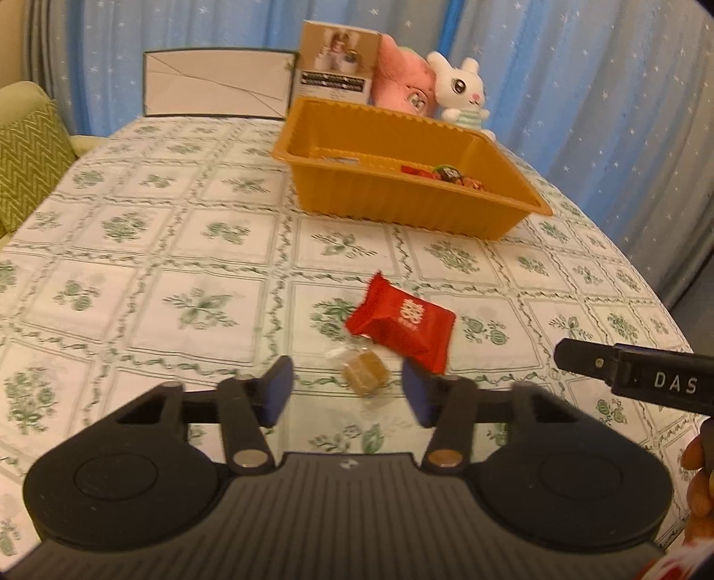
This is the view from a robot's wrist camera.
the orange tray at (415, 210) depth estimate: 301 millimetres.
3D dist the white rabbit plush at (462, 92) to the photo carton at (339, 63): 223 millimetres.
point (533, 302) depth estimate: 271 millimetres.
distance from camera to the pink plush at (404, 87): 526 millimetres.
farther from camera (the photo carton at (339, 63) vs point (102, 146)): The photo carton at (339, 63).
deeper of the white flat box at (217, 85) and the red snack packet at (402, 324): The white flat box.
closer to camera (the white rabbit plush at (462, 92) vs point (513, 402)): Point (513, 402).
